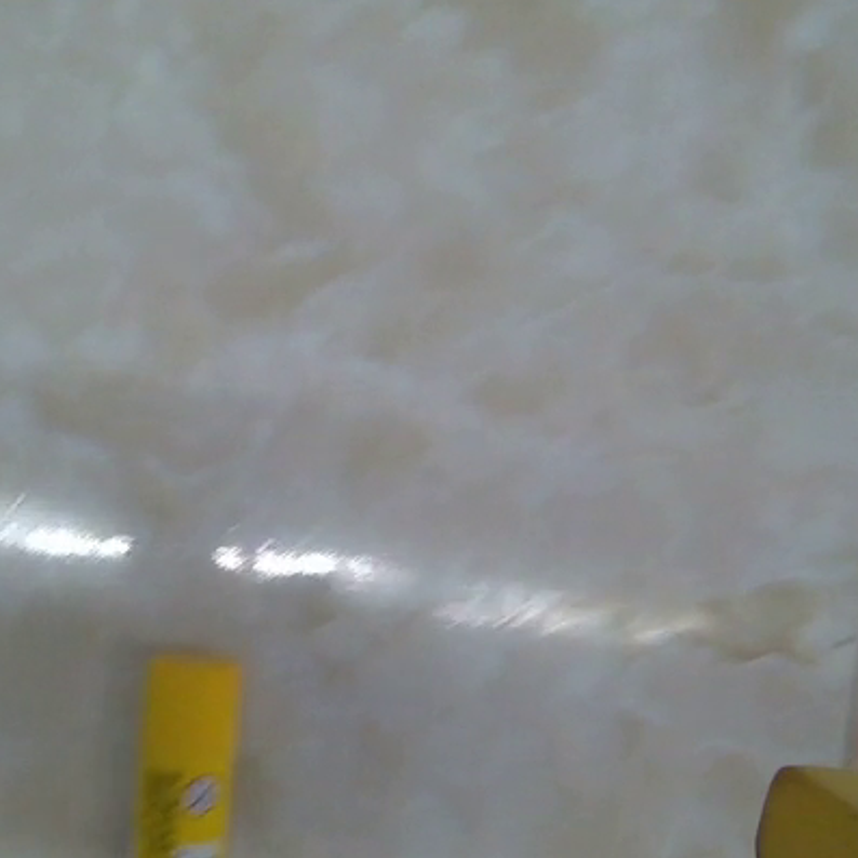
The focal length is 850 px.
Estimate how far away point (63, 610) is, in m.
0.238
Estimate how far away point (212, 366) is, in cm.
24.8
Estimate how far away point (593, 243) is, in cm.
27.2
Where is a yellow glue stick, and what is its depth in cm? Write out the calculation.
Location: (195, 690)
Opposite edges: (140, 827), (226, 835)
Size in pixels = √((226 − 140)² + (835 − 827)²) = 86 px
Real size ≈ 2.2 cm
Depth = focal length × real size ÷ size in pixels = 850 × 2.2 ÷ 86 = 21.7 cm
